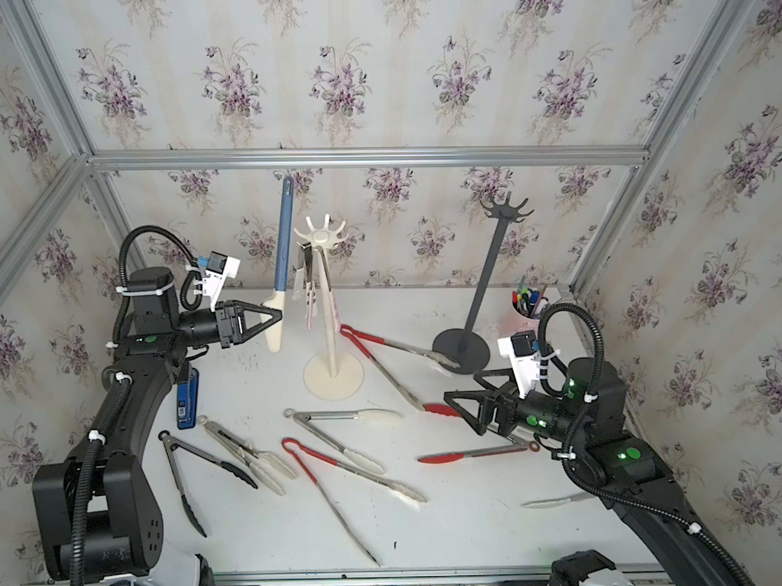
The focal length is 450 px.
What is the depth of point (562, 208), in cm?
110.6
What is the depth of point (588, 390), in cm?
54.1
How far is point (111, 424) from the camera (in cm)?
48.6
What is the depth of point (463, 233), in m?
1.163
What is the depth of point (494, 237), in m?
0.843
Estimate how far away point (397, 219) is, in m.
1.127
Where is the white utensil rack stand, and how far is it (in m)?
(331, 379), 1.044 m
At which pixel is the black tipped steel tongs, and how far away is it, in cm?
(172, 440), 93.2 cm
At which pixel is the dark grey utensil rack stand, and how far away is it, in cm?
(465, 350), 109.1 cm
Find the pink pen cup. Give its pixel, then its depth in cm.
(527, 302), 104.4 cm
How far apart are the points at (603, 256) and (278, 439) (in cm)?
94.1
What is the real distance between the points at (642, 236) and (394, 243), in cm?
57.3
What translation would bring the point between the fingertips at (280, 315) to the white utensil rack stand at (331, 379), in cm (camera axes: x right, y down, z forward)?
7.1, 13.8, 29.8
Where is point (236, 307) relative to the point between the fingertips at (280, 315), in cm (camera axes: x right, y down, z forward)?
-6.0, -1.1, -4.5
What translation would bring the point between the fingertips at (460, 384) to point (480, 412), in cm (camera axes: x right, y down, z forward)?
1.1, 3.0, -8.1
